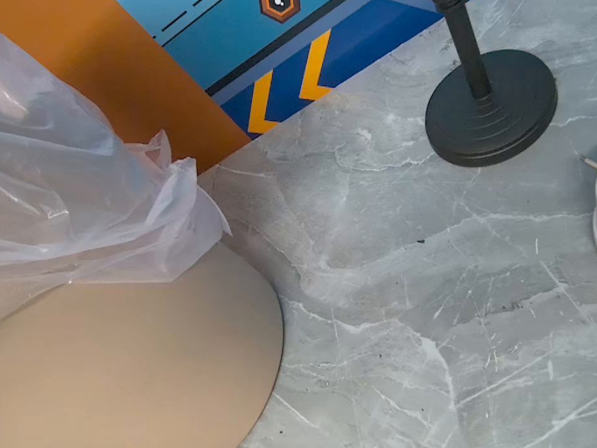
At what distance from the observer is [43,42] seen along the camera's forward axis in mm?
489

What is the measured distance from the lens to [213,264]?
33.7 cm

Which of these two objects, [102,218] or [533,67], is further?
[533,67]

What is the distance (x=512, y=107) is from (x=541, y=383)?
20.7cm

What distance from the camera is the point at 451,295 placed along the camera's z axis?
315 millimetres

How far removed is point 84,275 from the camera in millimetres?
232

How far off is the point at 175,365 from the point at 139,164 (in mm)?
124

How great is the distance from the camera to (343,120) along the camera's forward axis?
49.0 centimetres

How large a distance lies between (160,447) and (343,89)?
0.391 m

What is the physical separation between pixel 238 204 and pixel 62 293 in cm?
30.2

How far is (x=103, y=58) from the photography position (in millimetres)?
505

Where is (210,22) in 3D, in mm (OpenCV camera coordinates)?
(-90, -202, 485)

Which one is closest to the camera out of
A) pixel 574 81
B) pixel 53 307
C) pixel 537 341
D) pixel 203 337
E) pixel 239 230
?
pixel 53 307

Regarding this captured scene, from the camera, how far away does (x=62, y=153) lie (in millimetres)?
234

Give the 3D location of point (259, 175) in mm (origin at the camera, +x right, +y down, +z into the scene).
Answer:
(-43, -54, 532)

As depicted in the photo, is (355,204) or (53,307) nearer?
(53,307)

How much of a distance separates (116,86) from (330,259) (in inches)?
12.62

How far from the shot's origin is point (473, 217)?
335 mm

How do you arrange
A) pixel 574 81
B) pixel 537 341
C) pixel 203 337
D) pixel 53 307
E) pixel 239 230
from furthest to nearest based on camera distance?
pixel 239 230
pixel 574 81
pixel 203 337
pixel 537 341
pixel 53 307

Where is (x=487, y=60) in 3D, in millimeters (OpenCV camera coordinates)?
(176, -141, 380)

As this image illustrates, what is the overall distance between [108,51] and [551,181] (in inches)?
18.15

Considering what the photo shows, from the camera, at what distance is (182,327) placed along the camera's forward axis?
0.296 meters

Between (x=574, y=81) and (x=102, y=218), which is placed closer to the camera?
(x=102, y=218)
